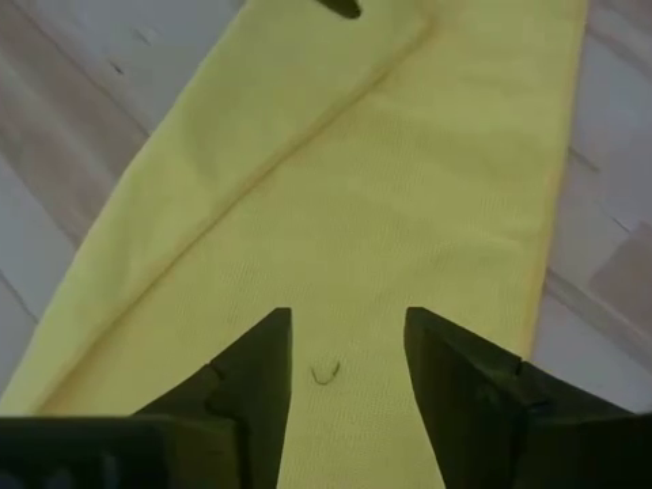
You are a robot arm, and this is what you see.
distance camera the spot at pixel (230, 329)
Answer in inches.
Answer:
9.3 in
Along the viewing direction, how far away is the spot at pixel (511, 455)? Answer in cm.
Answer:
6.3 cm
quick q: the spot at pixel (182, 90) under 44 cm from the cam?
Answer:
yes
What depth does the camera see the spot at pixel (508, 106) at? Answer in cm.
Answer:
24.4 cm
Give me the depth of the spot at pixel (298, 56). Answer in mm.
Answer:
269 mm
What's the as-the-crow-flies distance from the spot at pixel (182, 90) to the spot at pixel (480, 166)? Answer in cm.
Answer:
18.5 cm
